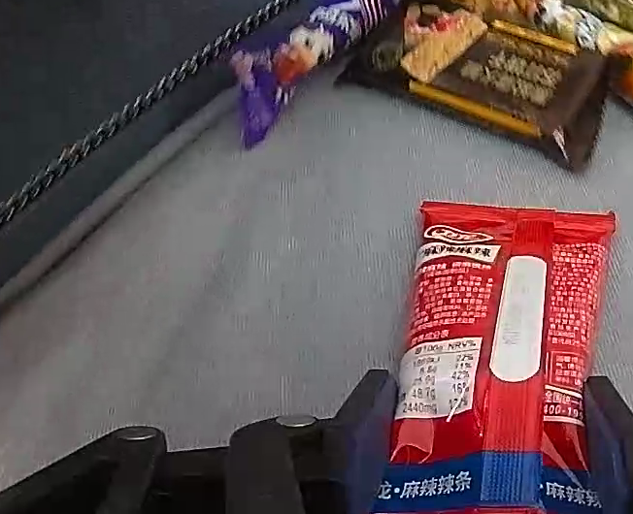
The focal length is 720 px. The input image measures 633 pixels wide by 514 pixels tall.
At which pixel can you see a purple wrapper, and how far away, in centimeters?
(313,36), 29.2 centimeters

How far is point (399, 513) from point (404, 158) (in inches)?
6.72

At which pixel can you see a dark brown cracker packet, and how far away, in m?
(497, 80), 0.271 m

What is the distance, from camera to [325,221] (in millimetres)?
258

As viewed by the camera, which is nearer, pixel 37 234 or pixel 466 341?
pixel 466 341

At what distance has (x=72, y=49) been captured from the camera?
23.5 centimetres

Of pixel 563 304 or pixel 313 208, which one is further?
pixel 313 208

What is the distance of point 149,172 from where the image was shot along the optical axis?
279 millimetres

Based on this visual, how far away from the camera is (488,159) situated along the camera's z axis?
26.5cm

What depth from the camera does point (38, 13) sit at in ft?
0.716

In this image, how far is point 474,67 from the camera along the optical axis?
278 mm

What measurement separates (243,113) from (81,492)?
0.709ft

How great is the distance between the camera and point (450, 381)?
0.456ft

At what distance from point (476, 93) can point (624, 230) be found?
0.081m

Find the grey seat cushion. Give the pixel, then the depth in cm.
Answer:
(225, 269), 25.0 cm

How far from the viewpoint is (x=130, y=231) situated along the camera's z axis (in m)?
0.267

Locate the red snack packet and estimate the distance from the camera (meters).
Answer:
(509, 346), 0.139 meters

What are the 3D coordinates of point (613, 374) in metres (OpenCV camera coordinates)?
(0.085, 0.035, 0.197)

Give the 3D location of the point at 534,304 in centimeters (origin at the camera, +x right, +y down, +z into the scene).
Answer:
(4.5, 1.0, 14.5)

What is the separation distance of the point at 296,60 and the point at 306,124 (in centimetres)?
2.6

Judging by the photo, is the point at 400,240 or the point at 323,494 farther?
the point at 400,240

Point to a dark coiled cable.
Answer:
(128,123)
